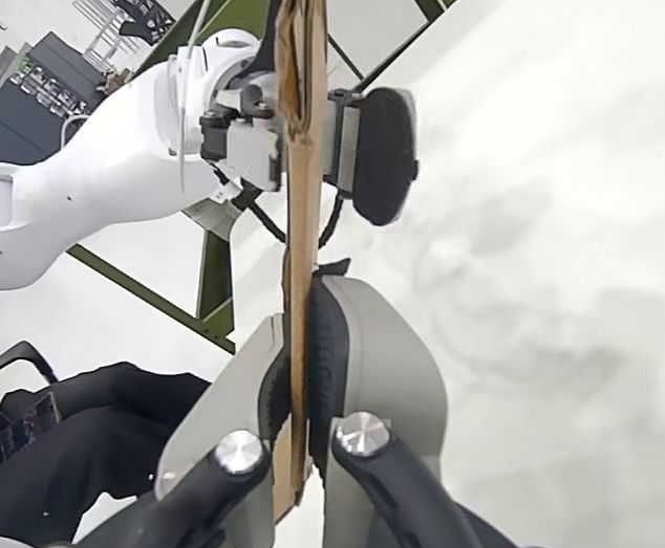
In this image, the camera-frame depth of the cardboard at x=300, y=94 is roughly 10.8 centimeters.
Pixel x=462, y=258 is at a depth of 38.7 centimeters.
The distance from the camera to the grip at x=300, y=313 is 11.1 centimeters.
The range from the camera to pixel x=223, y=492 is 7.6 centimeters.
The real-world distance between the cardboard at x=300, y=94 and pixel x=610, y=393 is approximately 23.6 centimeters.
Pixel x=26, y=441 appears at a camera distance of 88.9 centimeters.
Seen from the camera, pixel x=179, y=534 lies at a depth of 7.0 centimeters.
